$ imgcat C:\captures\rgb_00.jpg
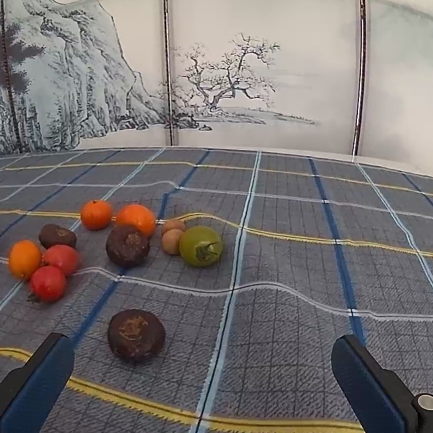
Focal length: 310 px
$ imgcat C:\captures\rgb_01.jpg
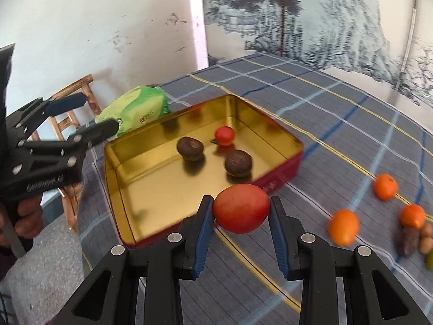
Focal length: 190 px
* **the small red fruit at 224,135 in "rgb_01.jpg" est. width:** 3.0 centimeters
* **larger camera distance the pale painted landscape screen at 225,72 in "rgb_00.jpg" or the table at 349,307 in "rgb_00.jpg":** The pale painted landscape screen
